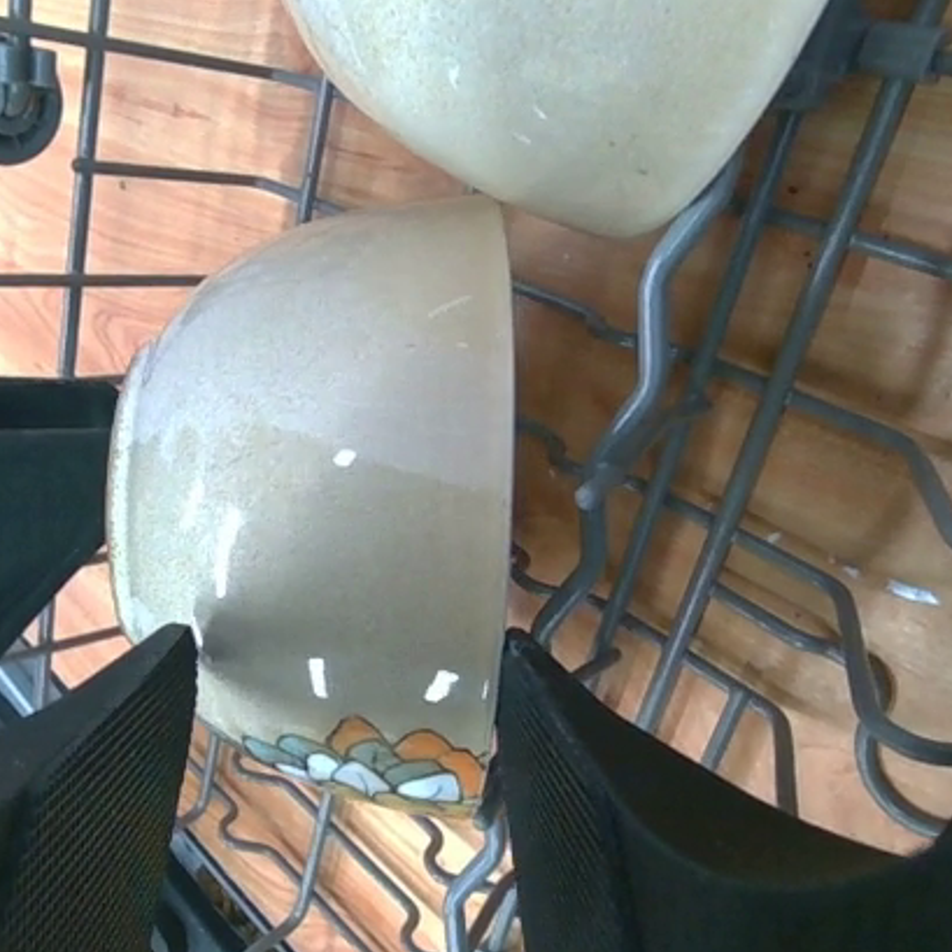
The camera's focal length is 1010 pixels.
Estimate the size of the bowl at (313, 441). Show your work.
Actual span: about 9.1 cm
Edges: (301, 778), (318, 222)
Span in pixels = sqrt((318 - 301)^2 + (778 - 222)^2) = 556 px
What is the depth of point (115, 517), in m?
0.160
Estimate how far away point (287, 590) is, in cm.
14.4
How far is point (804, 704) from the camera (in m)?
0.194
